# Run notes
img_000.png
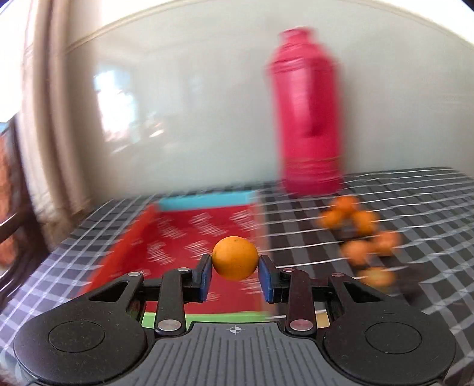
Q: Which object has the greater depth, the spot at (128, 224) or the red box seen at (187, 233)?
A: The spot at (128, 224) is the farther one.
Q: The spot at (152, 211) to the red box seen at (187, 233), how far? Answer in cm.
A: Around 6.9 cm.
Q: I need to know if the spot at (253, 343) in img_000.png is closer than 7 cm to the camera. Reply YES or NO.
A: YES
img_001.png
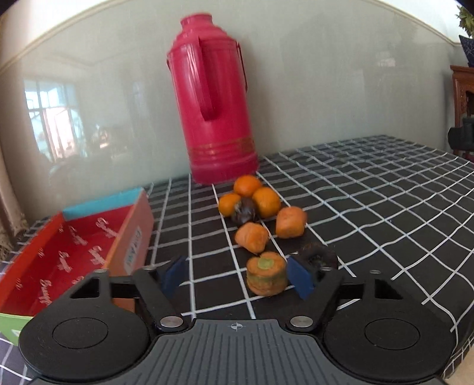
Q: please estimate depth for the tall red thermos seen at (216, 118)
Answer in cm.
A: Roughly 37.6 cm from the viewpoint.
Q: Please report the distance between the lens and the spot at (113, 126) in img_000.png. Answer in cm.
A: Close to 55.5 cm.
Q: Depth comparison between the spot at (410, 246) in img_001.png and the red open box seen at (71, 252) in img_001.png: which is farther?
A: The red open box seen at (71, 252) in img_001.png is the farther one.
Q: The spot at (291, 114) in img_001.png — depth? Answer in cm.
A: Somewhere near 54.8 cm.
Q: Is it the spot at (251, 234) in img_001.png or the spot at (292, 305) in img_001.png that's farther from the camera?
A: The spot at (251, 234) in img_001.png, it's more distant.
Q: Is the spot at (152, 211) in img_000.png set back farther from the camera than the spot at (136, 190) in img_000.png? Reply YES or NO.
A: NO
